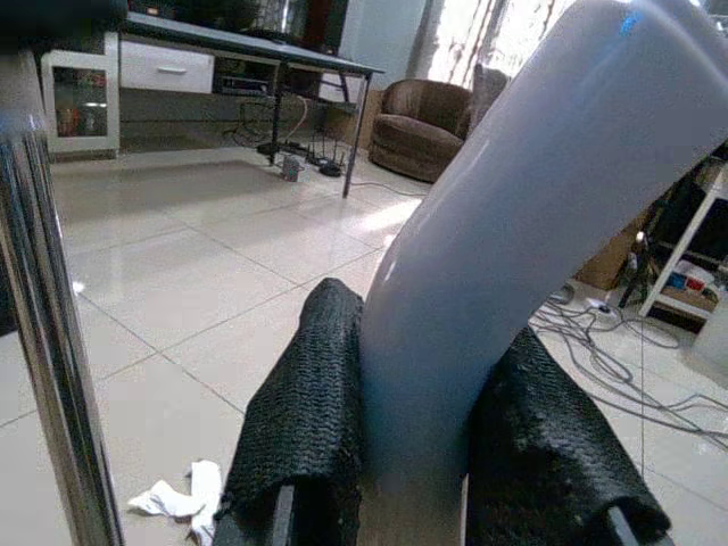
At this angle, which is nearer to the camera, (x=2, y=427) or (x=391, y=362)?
(x=391, y=362)

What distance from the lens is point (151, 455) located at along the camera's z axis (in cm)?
79.6

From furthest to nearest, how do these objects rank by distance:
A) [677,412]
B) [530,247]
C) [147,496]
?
[677,412] → [147,496] → [530,247]

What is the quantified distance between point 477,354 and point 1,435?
0.988m

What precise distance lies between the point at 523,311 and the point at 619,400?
142.7 cm

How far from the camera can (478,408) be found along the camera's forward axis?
68mm

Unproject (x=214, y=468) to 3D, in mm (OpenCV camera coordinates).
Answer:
(-261, 344, 797)

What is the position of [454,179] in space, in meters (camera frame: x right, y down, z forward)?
(0.013, -0.013, 0.067)

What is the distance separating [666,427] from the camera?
1208mm

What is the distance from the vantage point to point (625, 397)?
128.9cm

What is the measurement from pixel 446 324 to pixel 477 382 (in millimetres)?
10

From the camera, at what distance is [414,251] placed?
2.61 inches

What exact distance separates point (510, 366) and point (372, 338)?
20mm

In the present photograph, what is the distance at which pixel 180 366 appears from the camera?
3.298 feet

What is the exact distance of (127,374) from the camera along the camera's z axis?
953 mm

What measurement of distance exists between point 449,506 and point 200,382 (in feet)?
3.243

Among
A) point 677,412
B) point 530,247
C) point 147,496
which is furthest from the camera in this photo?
point 677,412

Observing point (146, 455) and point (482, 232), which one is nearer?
point (482, 232)

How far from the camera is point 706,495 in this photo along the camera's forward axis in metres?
1.020

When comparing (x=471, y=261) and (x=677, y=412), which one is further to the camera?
(x=677, y=412)

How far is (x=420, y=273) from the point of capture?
0.065 m

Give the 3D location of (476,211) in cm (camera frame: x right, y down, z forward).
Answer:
(1.5, -0.8, 6.1)
